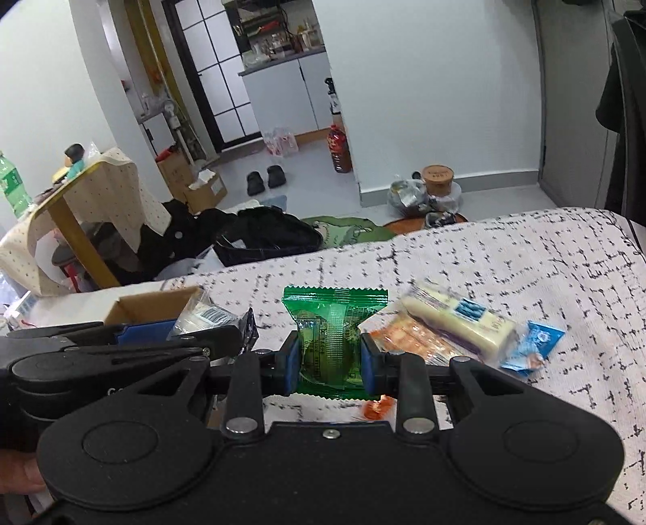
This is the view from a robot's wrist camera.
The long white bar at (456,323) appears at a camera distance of 26.4 centimetres.
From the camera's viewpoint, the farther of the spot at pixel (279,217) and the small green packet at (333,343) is the spot at pixel (279,217).
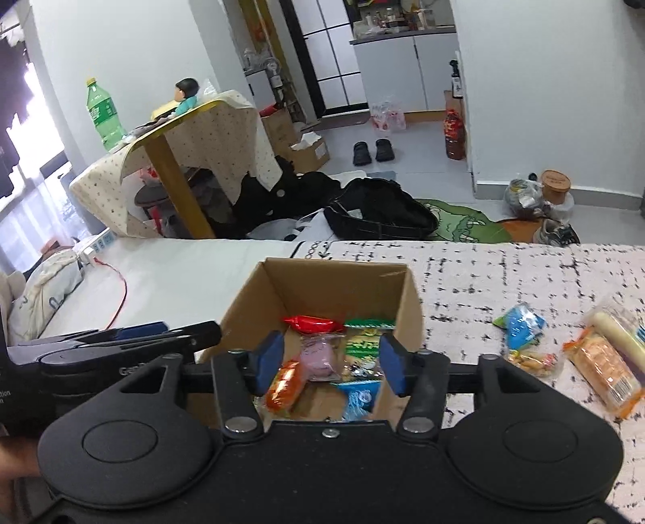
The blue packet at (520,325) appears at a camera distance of 25.0 centimetres.
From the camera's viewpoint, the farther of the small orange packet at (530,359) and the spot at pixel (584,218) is the spot at pixel (584,218).
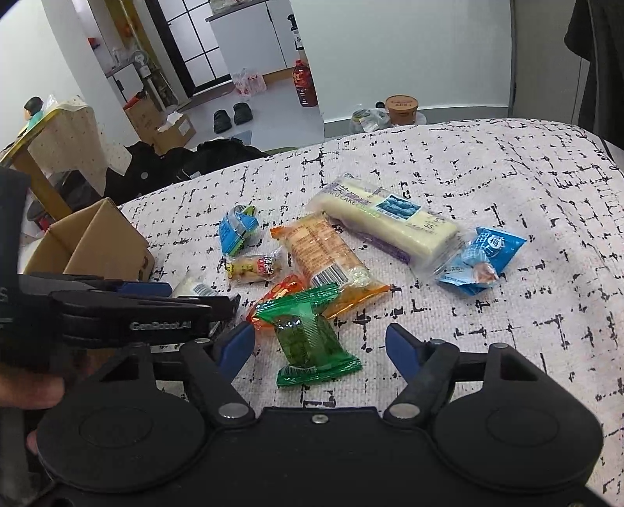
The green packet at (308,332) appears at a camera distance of 16.7 centimetres.
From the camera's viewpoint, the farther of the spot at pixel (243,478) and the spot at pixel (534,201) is the spot at pixel (534,201).
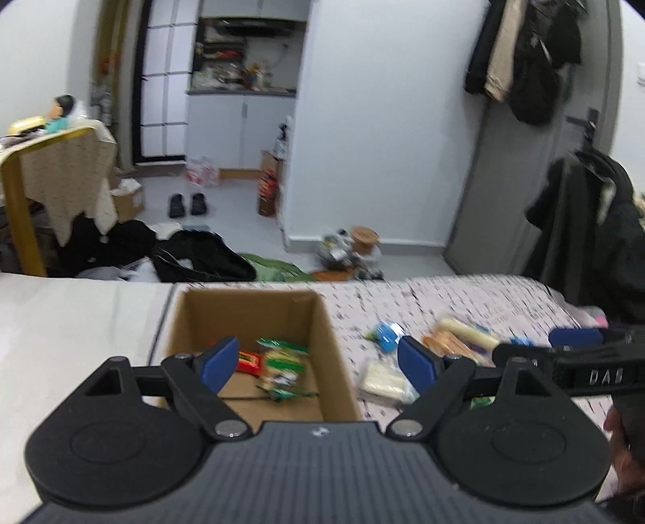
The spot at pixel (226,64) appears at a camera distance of 218.1 centimetres.
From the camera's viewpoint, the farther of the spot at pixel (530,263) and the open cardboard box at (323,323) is the spot at pixel (530,263).
